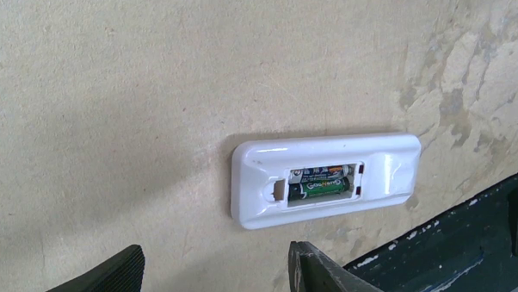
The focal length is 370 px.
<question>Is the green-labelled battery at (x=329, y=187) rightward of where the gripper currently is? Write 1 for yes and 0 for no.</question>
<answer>1</answer>
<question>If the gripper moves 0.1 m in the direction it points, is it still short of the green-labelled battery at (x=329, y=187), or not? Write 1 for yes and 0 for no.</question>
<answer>0</answer>
